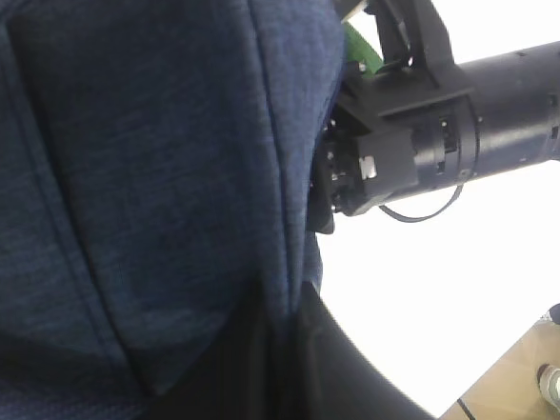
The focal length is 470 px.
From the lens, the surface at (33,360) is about 126 millimeters away.
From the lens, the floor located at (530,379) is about 1483 millimeters away.
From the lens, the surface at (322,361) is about 82 millimeters away.
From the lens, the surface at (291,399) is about 95 millimeters away.
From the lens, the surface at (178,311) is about 122 millimeters away.
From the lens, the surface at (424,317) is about 391 millimeters away.
